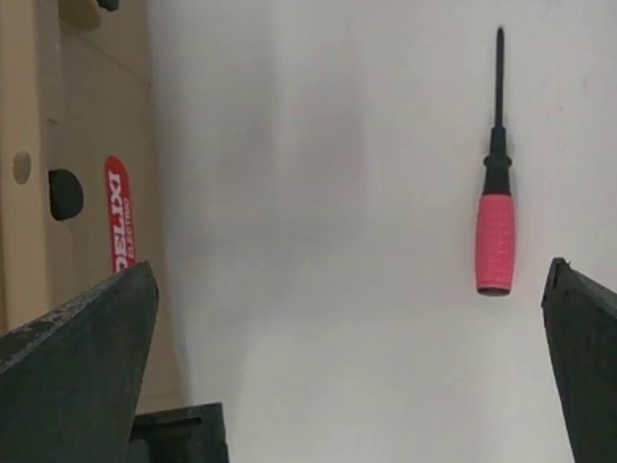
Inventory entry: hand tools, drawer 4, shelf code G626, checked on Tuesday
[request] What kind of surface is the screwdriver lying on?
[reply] A plain, pale flat surface
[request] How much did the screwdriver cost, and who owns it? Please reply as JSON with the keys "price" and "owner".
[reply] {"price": "can't tell from the photo", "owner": "can't tell from the photo"}
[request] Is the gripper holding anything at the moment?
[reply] No, there is nothing held between its dark fingers.
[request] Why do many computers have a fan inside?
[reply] A fan moves air through the computer to carry heat away from its parts.
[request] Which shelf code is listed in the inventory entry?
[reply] G626
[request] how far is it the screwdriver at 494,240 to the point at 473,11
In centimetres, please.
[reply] Approx. 14.7 cm
